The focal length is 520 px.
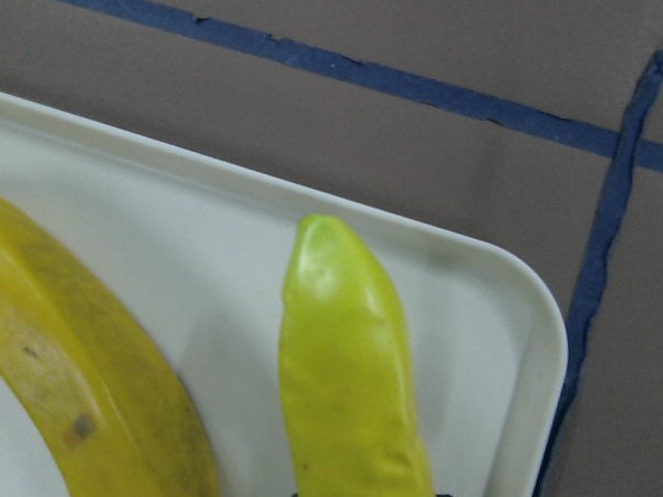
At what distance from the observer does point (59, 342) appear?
157 millimetres

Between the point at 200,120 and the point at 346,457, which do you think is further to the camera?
the point at 200,120

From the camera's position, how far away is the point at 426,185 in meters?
0.185

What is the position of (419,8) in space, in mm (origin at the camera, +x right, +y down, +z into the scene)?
(33, -89, 193)

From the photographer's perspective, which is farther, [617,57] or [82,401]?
[617,57]

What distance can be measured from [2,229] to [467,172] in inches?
6.15

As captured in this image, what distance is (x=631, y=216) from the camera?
178 mm

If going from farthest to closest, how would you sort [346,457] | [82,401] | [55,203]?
1. [55,203]
2. [82,401]
3. [346,457]

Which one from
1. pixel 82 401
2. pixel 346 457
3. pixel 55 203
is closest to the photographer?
pixel 346 457

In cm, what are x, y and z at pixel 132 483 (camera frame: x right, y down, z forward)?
(-5.7, 6.8, 15.1)

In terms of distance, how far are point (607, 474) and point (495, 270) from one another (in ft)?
0.249

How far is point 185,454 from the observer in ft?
0.545

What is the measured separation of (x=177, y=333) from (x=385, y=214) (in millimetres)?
85

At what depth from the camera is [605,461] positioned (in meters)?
0.170

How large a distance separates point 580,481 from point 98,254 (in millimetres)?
184

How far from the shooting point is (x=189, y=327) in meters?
0.186

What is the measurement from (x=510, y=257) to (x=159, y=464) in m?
0.126

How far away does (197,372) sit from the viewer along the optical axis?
0.184 metres

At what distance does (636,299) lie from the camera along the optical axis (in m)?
0.174

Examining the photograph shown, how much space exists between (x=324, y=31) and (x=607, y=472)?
183 mm

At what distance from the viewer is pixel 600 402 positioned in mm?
172

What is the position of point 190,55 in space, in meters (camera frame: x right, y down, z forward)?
(-0.054, -0.074, 0.199)

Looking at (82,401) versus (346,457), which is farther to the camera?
(82,401)
